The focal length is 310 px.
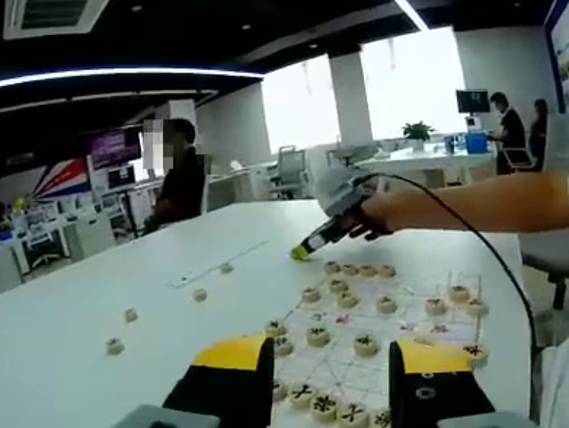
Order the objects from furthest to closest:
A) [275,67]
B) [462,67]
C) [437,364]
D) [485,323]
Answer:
[275,67], [462,67], [485,323], [437,364]

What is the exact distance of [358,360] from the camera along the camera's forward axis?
0.290 meters

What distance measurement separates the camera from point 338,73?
4849 mm

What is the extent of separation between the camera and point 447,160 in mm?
2021

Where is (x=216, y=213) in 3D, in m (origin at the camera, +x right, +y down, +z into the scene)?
(-0.295, -0.002, 1.307)

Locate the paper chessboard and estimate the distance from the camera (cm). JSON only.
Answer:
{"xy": [344, 367], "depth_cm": 28.4}

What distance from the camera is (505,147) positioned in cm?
280.2

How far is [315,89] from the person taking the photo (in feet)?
17.142

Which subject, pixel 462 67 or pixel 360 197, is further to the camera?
pixel 462 67

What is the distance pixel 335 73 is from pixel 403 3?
2.147 metres

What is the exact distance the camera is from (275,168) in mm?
4638

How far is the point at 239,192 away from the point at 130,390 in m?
4.209

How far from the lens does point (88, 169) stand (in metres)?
4.836

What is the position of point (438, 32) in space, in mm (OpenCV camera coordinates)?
(2307, -2809, 3709)

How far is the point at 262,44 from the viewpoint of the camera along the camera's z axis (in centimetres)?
449.1

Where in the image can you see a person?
(181, 175)

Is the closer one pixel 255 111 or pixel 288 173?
pixel 288 173

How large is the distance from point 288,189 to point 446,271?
13.678 feet

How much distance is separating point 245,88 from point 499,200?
249.94 inches
